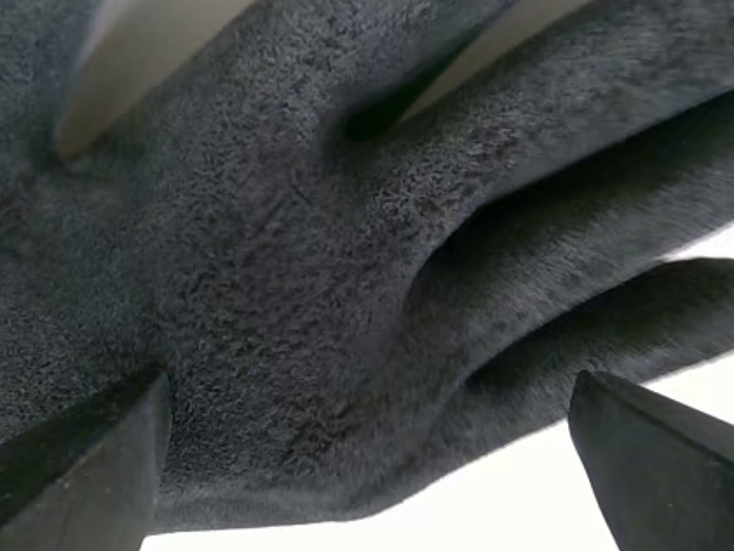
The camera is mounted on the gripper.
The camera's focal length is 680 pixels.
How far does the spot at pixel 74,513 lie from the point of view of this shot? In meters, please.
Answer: approximately 0.068 meters
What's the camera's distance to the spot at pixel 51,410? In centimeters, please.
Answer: approximately 10.6 centimeters
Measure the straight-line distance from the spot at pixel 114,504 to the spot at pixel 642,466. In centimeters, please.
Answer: approximately 6.6 centimeters
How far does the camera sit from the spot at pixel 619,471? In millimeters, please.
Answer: approximately 94 millimeters
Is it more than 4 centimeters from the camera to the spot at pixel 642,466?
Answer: yes
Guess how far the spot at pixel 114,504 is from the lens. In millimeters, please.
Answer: approximately 79 millimeters
